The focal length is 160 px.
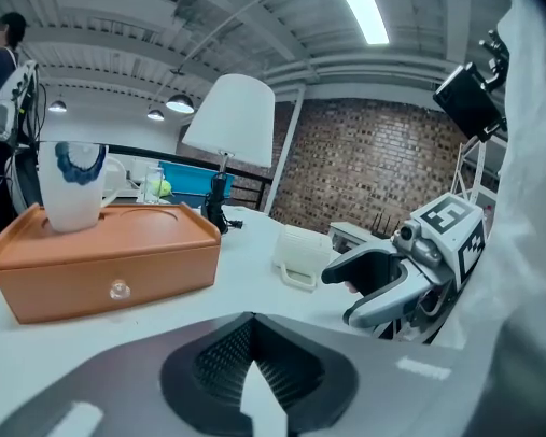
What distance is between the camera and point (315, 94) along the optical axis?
222.1 centimetres

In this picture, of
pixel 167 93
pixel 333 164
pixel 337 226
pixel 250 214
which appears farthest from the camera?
pixel 167 93

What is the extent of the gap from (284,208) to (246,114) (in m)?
2.28

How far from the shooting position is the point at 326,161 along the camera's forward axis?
215.5cm

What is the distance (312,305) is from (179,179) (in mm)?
822

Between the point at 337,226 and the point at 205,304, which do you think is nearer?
the point at 205,304

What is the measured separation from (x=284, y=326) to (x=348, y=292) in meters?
0.28

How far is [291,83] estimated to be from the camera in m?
2.35

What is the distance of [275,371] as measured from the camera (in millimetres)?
72

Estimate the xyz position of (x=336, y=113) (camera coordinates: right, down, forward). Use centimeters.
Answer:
(91.1, -146.9, 205.7)

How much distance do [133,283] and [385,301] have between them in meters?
0.24

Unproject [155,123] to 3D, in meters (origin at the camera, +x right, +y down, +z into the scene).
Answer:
(-3.590, -3.131, 4.007)

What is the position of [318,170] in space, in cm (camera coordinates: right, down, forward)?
(63.1, -66.6, 222.9)

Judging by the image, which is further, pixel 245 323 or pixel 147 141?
pixel 147 141

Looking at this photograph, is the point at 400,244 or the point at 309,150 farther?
the point at 309,150

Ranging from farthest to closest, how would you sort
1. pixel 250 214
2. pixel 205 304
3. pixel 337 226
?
1. pixel 337 226
2. pixel 250 214
3. pixel 205 304

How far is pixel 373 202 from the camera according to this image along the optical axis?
179.1 cm

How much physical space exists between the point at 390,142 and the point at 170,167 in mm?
2209

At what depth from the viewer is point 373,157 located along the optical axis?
70.70 inches

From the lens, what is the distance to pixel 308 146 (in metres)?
2.33

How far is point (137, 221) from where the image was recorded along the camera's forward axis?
0.555 ft

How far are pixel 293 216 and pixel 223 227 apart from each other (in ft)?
6.86

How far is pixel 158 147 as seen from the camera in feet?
14.28
